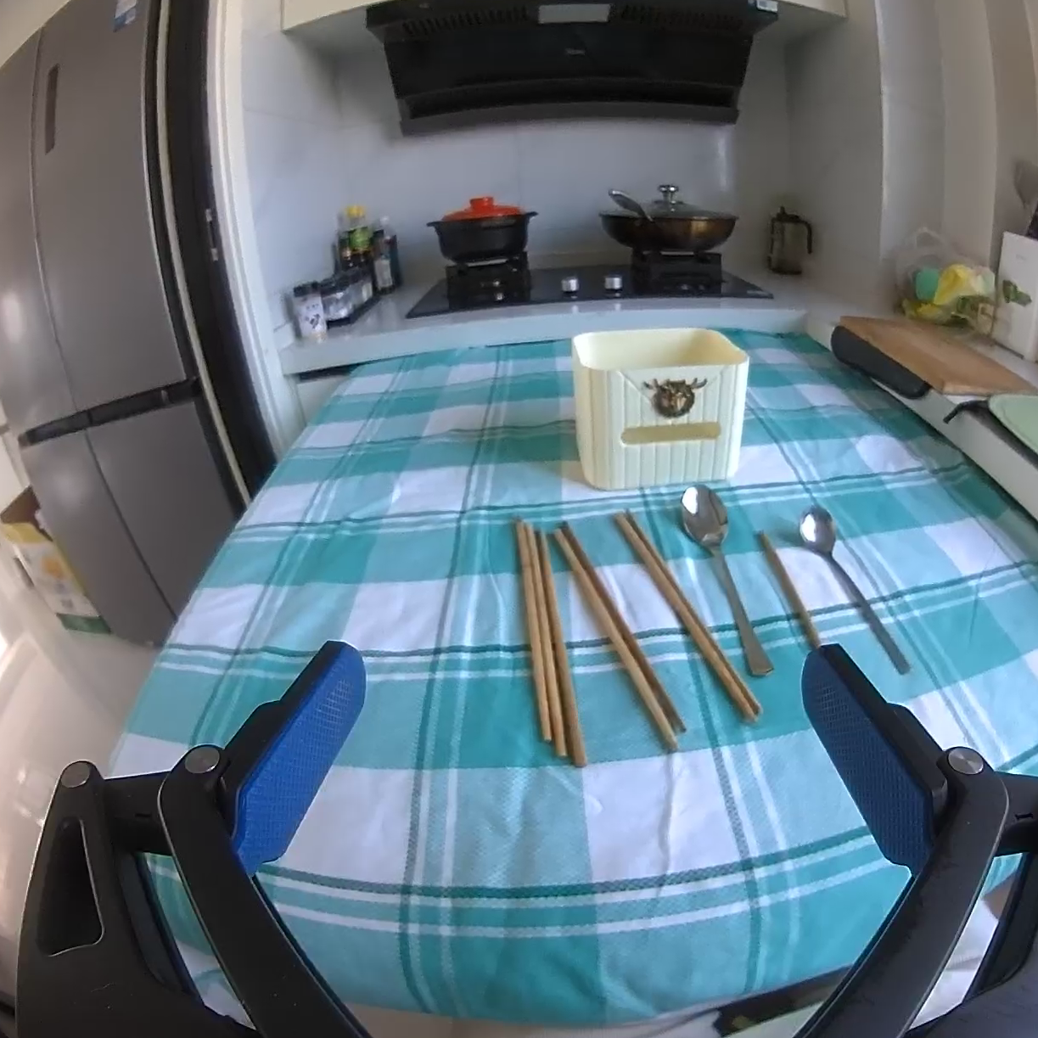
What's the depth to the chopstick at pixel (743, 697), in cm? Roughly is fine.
About 30 cm.
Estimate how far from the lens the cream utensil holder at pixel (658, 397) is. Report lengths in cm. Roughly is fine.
About 46 cm.
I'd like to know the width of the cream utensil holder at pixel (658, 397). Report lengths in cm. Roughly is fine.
About 16 cm.
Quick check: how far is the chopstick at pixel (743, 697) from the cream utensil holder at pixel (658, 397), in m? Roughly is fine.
About 0.27 m.
